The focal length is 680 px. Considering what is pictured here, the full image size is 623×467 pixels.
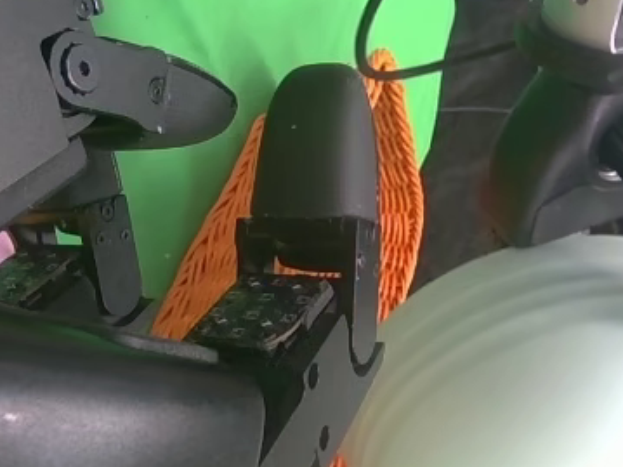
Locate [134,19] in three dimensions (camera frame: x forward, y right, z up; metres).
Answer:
(0.325, -0.087, 0.105)

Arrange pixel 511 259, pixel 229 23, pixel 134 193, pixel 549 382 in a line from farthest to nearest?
pixel 229 23 → pixel 134 193 → pixel 511 259 → pixel 549 382

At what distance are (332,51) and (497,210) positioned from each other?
0.299m

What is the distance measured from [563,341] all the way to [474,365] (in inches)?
1.29

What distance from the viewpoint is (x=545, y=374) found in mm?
244

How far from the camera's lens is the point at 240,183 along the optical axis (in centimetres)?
39.1

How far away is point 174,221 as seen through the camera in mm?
367

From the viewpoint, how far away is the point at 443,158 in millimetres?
1115

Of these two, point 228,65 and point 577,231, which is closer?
point 577,231

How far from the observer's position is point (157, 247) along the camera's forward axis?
13.98 inches

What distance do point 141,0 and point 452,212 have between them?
796 mm

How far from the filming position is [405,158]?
486mm

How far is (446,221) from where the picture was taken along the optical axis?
3.460 feet

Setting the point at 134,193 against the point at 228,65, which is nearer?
the point at 134,193

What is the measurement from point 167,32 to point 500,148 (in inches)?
7.15

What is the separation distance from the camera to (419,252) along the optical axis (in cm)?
103.6

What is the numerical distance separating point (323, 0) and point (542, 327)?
35.5 centimetres

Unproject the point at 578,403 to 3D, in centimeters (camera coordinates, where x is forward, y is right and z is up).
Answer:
(23.7, 9.2, -5.9)

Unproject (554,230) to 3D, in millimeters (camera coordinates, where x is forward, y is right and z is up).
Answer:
(278, 98, 1)

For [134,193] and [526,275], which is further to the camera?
[134,193]

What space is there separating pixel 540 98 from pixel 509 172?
0.109ft

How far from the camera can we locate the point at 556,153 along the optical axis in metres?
0.259

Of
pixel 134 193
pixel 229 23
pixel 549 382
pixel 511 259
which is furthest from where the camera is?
pixel 229 23
